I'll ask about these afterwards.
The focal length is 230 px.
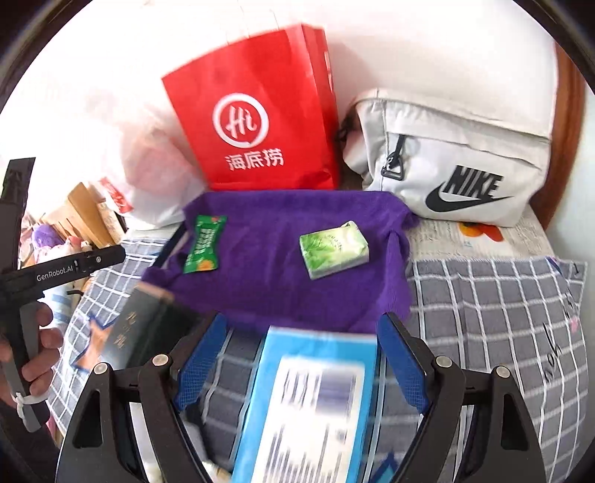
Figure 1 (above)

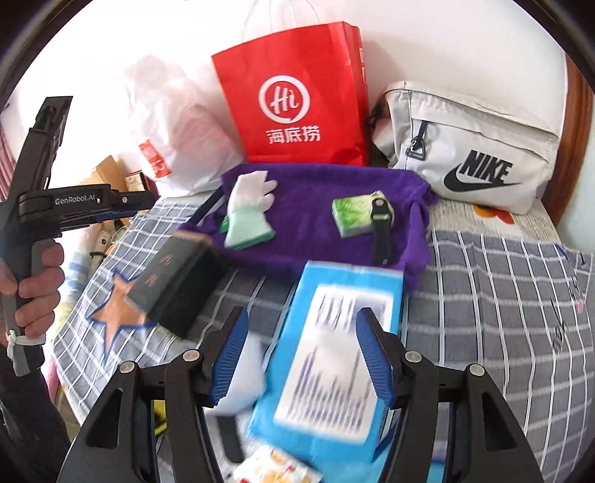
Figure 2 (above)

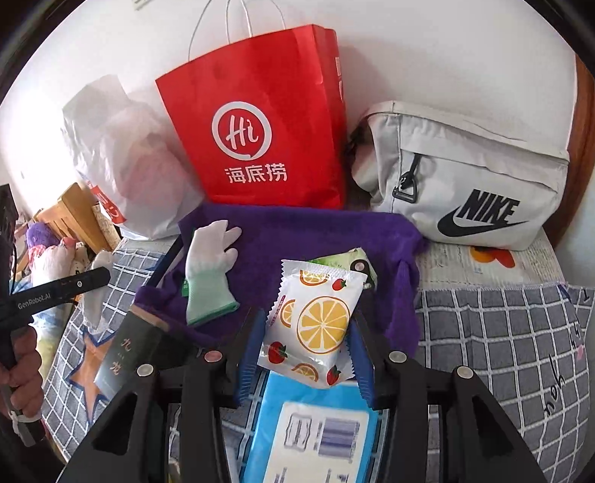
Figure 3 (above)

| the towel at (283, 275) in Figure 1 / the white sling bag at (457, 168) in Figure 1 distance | 26 centimeters |
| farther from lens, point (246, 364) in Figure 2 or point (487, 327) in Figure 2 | point (487, 327) in Figure 2 |
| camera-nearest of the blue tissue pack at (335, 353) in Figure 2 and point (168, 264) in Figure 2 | the blue tissue pack at (335, 353) in Figure 2 |
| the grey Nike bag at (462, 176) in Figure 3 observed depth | 22 centimeters |
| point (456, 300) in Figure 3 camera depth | 22 centimeters |
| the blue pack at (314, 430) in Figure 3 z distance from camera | 12 centimeters |
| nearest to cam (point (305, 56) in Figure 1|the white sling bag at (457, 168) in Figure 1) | point (305, 56) in Figure 1 |
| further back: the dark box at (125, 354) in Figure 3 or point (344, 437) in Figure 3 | the dark box at (125, 354) in Figure 3 |
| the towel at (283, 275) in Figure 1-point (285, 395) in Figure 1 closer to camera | point (285, 395) in Figure 1 |
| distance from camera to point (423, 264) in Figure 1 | 25 centimeters |
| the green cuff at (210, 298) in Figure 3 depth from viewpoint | 26 centimeters |
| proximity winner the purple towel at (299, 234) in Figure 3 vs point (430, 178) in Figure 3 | point (430, 178) in Figure 3 |
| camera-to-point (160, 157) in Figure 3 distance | 33 centimeters |
